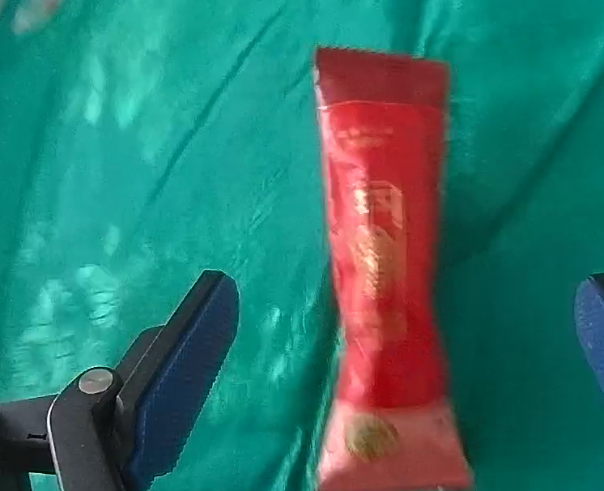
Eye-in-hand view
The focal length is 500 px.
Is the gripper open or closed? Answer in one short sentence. The gripper is open.
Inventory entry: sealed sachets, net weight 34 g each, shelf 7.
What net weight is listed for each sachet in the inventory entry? 34 g each
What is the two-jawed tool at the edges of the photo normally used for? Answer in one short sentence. It is used for gripping and picking up objects.
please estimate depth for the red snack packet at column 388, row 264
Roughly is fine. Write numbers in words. One hundred twenty-eight millimetres.
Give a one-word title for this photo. Packet
